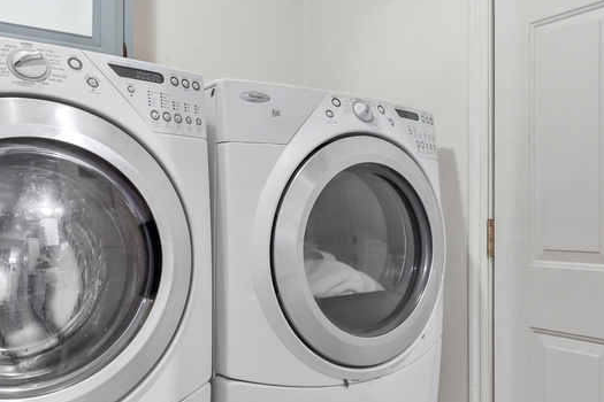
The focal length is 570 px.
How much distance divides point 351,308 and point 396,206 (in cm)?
31

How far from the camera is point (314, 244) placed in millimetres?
1308

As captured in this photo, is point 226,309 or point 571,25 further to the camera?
point 571,25

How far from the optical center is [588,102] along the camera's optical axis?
1464 mm

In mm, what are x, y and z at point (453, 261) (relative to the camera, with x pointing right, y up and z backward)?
(475, -194, -1756)

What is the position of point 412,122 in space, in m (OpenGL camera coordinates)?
(0.30, 0.20, -1.54)

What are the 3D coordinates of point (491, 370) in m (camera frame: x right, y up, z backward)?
(0.56, -0.51, -1.63)

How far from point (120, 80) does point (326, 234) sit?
1.84 ft

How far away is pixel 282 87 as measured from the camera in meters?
1.29

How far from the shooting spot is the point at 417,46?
6.35ft

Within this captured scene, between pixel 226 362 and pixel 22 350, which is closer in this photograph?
pixel 22 350

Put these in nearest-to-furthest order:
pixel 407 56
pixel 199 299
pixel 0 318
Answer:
pixel 0 318
pixel 199 299
pixel 407 56

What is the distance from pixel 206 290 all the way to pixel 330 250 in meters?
0.34

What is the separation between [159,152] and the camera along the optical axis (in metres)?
1.08

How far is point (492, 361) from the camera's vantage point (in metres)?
1.63

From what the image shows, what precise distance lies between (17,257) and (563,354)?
1321mm

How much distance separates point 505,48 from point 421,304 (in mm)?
781

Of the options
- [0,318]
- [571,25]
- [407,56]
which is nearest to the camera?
[0,318]

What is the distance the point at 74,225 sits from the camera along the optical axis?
0.99 m

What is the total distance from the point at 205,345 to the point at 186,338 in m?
0.05

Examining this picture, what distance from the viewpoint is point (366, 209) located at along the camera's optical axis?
1430 millimetres

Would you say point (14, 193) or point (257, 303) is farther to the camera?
point (257, 303)

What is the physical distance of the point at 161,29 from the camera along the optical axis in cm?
203
